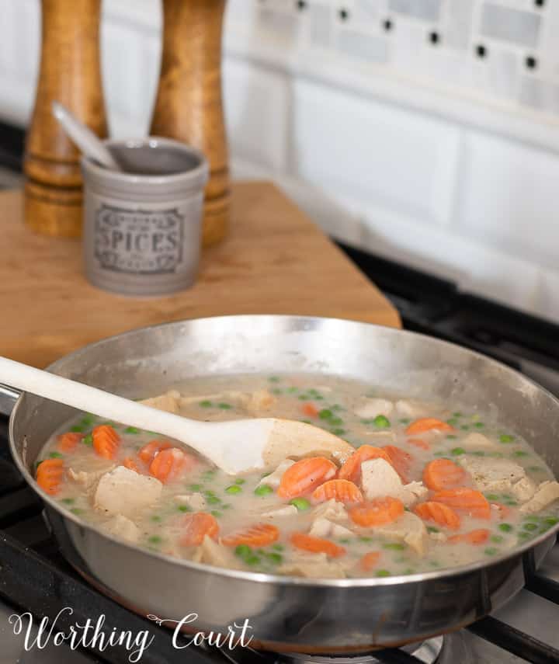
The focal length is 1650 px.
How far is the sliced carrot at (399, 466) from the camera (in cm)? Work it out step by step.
Edges: (385, 445), (408, 482)
True size ≈ 2.5 cm
Size in pixels = √((408 - 385)² + (482 - 445)²) = 44 px
Distance from the camera = focal length × true size / size in pixels = 1650 × 2.5 / 44 = 93.8 cm
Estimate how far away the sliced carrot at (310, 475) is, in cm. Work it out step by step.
Edges: (277, 494), (331, 460)
True size ≈ 3.5 cm
Size in pixels = √((331 - 277)² + (494 - 460)²) = 64 px
Distance from the camera = focal length × true size / size in pixels = 1650 × 3.5 / 64 = 90.2 cm
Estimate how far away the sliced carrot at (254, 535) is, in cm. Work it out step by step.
Edges: (224, 545), (277, 527)
True size ≈ 2.9 cm
Size in pixels = √((277 - 224)² + (545 - 527)²) = 56 px
Distance from the camera = focal length × true size / size in pixels = 1650 × 2.9 / 56 = 85.4 cm
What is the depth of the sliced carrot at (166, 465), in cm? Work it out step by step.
Edges: (178, 448), (158, 480)
True size ≈ 2.1 cm
Size in pixels = √((178 - 158)² + (480 - 448)²) = 38 px
Distance from the camera = focal length × true size / size in pixels = 1650 × 2.1 / 38 = 91.2 cm
